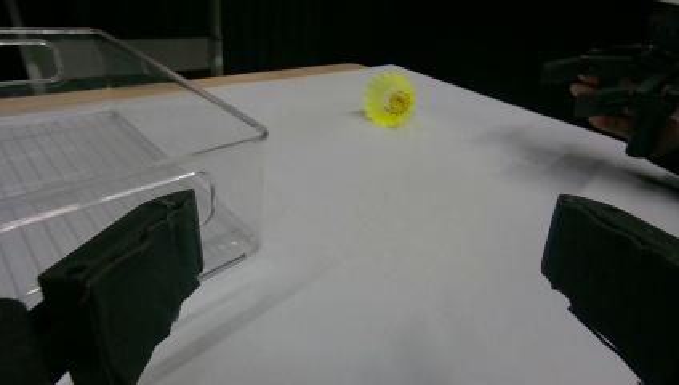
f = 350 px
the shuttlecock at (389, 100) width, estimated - 6 cm
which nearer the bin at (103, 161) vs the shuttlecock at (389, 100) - the bin
